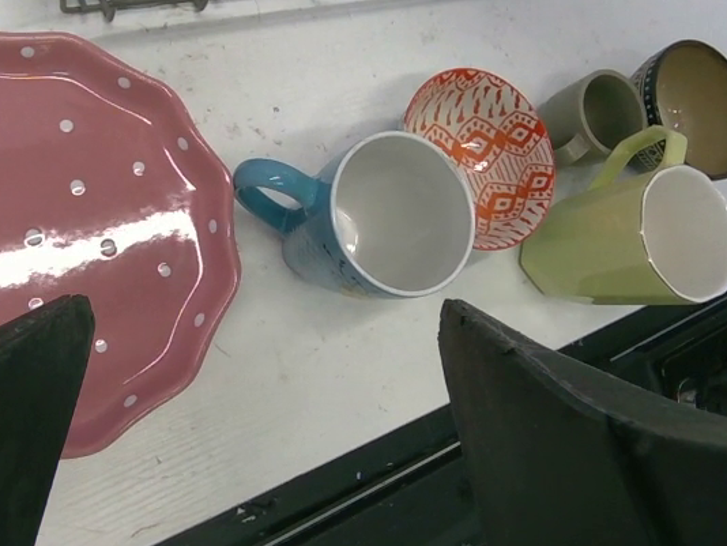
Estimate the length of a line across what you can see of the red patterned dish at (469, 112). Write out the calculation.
Actual span ~ 11.7 cm
Edge pixels: (442, 73), (534, 229)
Apparent span = sqrt((534 - 442)**2 + (229 - 73)**2) = 181 px
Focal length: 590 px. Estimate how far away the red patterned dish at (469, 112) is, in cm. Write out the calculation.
Distance = focal length * actual span / apparent span = 590 * 11.7 / 181 = 38.1 cm
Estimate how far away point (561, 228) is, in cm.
39.8
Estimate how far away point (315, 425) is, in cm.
36.6
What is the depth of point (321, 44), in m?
0.41
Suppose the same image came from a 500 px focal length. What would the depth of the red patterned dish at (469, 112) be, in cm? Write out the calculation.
Distance = focal length * actual span / apparent span = 500 * 11.7 / 181 = 32.3 cm
